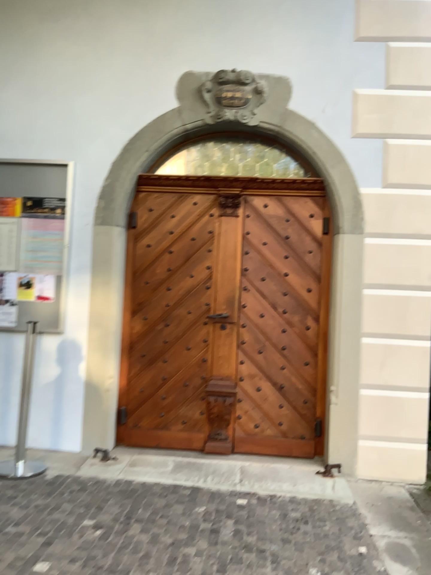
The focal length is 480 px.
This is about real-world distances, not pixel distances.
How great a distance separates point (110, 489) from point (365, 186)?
284 centimetres

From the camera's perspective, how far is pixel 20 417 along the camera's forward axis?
3660mm

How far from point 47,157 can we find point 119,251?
0.93 meters

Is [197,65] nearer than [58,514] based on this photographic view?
No

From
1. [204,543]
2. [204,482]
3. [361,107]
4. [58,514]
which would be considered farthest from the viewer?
[361,107]

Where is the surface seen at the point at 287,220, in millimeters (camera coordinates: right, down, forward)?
(579, -486, 3834)

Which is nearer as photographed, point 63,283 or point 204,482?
point 204,482

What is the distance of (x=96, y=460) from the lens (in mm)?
3662

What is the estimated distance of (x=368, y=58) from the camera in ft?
12.2

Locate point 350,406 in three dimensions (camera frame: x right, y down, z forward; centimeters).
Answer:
(100, 92, 354)

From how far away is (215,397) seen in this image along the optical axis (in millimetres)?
3748

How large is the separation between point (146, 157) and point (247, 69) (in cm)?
105

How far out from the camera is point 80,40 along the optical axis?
3855 mm

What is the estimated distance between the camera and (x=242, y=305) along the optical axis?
3.81 meters

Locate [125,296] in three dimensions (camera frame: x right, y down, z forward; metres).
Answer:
(-0.71, 0.12, 3.86)

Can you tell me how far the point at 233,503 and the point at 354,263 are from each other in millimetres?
1890

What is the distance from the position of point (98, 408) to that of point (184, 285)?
1170 millimetres

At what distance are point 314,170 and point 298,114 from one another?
45 cm

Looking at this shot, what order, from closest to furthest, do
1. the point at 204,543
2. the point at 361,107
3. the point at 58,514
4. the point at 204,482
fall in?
the point at 204,543 < the point at 58,514 < the point at 204,482 < the point at 361,107

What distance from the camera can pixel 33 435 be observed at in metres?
3.66

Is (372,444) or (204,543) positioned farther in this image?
(372,444)

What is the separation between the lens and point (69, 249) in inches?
147

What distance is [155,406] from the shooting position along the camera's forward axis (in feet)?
12.5
